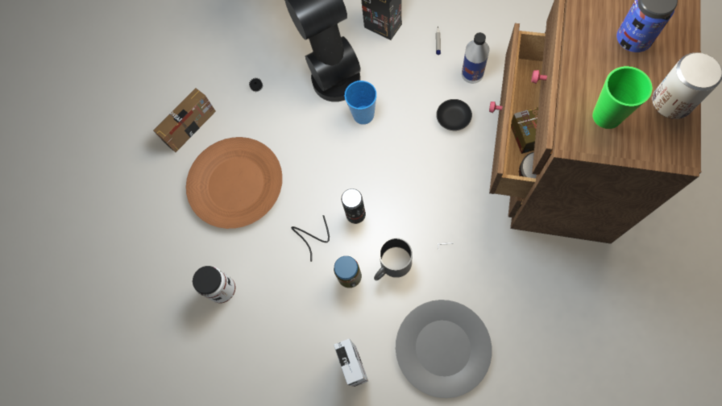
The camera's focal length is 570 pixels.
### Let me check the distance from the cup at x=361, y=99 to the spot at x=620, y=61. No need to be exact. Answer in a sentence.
The spot at x=620, y=61 lies at a distance from the cup at x=361, y=99 of about 70 cm.

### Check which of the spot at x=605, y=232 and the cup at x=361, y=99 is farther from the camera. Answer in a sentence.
Measured from the camera, the farther of the spot at x=605, y=232 and the cup at x=361, y=99 is the cup at x=361, y=99.

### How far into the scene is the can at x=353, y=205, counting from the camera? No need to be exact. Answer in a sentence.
The can at x=353, y=205 appears at a camera distance of 140 cm.

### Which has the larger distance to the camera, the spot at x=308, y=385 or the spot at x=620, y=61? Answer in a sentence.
From the camera's viewpoint, the farther of the spot at x=308, y=385 and the spot at x=620, y=61 is the spot at x=308, y=385.

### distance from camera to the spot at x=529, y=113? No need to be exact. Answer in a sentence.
The spot at x=529, y=113 lies at roughly 134 cm from the camera.

